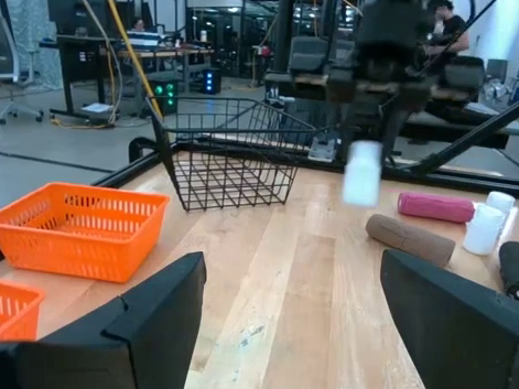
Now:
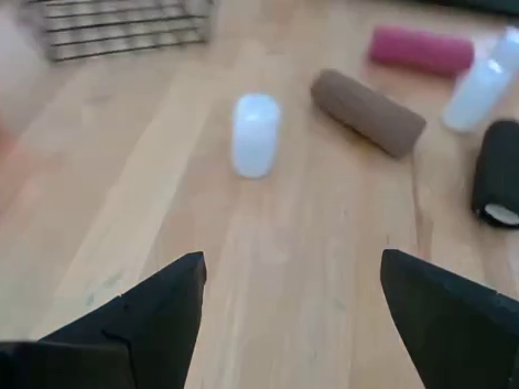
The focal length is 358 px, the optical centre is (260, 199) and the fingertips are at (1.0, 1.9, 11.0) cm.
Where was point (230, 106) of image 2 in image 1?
[311, 236]
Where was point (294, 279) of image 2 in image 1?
[388, 335]
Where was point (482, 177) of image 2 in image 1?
[506, 273]
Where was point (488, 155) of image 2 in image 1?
[506, 261]
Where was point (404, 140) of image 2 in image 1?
[442, 252]
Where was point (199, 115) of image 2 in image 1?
[291, 240]
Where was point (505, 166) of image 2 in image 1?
out of view
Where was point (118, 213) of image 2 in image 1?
[251, 292]
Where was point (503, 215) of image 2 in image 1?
out of view
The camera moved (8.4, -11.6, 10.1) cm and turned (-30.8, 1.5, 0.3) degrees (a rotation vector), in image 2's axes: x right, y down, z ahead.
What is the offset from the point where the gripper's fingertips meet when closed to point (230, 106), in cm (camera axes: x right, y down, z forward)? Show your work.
Same point in image 1: (311, 236)
Lens distortion: small
Without the rotation = (311, 236) rotated by (30.8, -1.5, -0.3) degrees = (305, 33)
Shift in x = 305 - 230 = 75 px
Pixels from centre = 305 - 260 = 45 px
Depth = (focal length * move right - pixels from centre * move ahead) / shift = (358 * 8.4 - 45 * 10.1) / 75 = (3007.2 - 454.5) / 75 = 2552.7 / 75 = 34.0 cm
Right of the camera = (x - centre x) * depth / focal length = (230 - 260) * 34.0 / 358 = -2.8 cm
Down from the camera = (y - centre y) * depth / focal length = (106 - 199) * 34.0 / 358 = -8.8 cm
Offset = (right, down, depth) - fingertips = (-2.8, -8.8, 34.0) - (1.0, 1.9, 11.0) = (-3.8, -10.7, 23.0) cm
Would closing now pinch that exact spot? no
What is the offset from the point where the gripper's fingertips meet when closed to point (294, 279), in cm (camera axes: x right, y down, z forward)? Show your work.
Same point in image 1: (388, 335)
Lens distortion: small
Without the rotation = (388, 335) rotated by (30.8, -1.5, -0.3) degrees = (371, 135)
Shift in y = 135 - 279 = -144 px
Pixels from centre = 135 - 199 = -64 px
Depth = (focal length * move down - pixels from centre * move ahead) / shift = (358 * (-11.6) - (-64) * 10.1) / (-144) = (-4152.8 - (-646.4)) / (-144) = -3506.4 / (-144) = 24.4 cm
Right of the camera = (x - centre x) * depth / focal length = (294 - 260) * 24.4 / 358 = 2.3 cm
Down from the camera = (y - centre y) * depth / focal length = (279 - 199) * 24.4 / 358 = 5.5 cm
Offset = (right, down, depth) - fingertips = (2.3, 5.5, 24.4) - (1.0, 1.9, 11.0) = (1.3, 3.6, 13.4) cm
Would closing now pinch that exact spot? no
